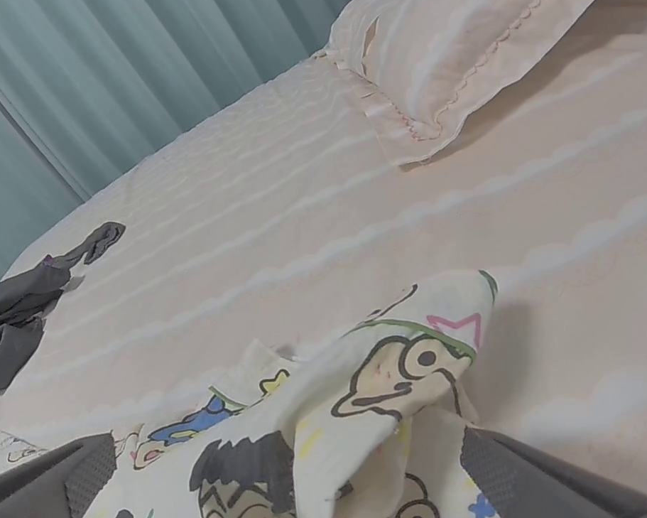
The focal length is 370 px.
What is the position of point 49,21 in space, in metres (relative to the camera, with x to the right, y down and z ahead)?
(-1.074, -0.967, 1.068)

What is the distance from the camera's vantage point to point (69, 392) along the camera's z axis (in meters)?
0.285

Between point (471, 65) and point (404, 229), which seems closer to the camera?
point (404, 229)

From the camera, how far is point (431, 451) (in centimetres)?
11.2

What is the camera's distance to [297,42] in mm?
1266

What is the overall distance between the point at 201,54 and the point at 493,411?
4.893 ft

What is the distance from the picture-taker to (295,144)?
44.7 cm

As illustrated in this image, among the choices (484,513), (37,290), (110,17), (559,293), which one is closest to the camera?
(484,513)

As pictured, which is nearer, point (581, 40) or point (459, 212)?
point (459, 212)

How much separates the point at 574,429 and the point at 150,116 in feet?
5.340

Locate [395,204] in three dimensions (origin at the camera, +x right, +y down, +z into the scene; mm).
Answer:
(52, -38, 259)

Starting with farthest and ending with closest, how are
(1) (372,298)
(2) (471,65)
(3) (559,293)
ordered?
(2) (471,65)
(1) (372,298)
(3) (559,293)

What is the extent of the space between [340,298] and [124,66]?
1.511m

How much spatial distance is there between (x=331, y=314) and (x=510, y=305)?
96 millimetres

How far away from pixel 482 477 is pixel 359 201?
224 millimetres

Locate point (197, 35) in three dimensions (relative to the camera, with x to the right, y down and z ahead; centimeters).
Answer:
(-45.6, -84.5, 120.6)

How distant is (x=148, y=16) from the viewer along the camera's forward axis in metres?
1.135

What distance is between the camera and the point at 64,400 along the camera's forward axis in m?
0.277

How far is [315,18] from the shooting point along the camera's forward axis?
48.97 inches

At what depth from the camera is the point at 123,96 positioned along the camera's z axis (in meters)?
1.306

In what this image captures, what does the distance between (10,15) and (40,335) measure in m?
1.542

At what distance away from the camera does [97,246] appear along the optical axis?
60.3 centimetres

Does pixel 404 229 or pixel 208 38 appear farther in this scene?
pixel 208 38
